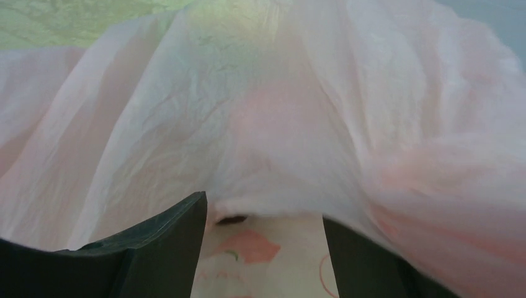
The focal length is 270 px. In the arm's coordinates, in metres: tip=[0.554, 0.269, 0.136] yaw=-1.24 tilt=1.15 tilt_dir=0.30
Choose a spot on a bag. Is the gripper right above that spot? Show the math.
Bag: at (333, 108)
Going straight down, the gripper lands at: (257, 216)
Error right in the image ~ 0.066 m
Error up in the image ~ 0.094 m
Image right, in the arm's axes = (cos(yaw), sin(yaw)) = (cos(-1.24), sin(-1.24)) = (0.325, -0.946)
Image up, in the arm's axes = (-sin(yaw), cos(yaw)) = (0.946, 0.325)
Move = error right * image right + error up * image up = 0.066 * (0.325, -0.946) + 0.094 * (0.946, 0.325) = (0.110, -0.032) m
Target = tip + move = (0.554, 0.269) + (0.110, -0.032) = (0.664, 0.237) m
Length of the move = sqrt(0.110**2 + (-0.032)**2) = 0.115 m
Lined up (within 0.02 m)? 0.115 >= 0.02, so no
